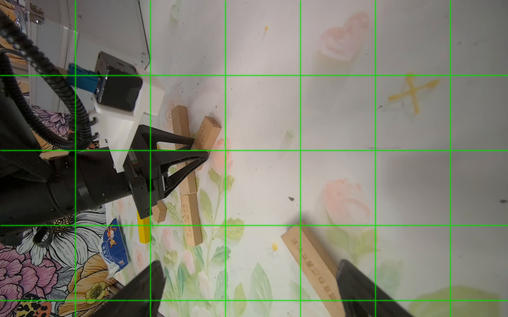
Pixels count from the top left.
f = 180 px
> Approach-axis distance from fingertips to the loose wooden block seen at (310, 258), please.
It's 4.6 centimetres.
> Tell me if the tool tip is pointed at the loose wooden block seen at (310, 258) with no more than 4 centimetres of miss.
no
